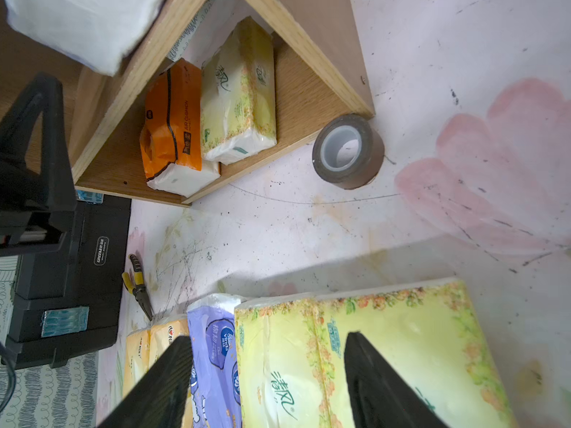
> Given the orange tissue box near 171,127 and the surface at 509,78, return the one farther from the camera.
orange tissue box near 171,127
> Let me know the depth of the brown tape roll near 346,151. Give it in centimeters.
22.8
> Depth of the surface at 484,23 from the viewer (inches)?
7.2
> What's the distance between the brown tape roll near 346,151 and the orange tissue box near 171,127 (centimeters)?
21.3
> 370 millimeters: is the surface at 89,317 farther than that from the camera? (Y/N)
Y
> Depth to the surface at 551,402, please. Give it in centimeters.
14.6
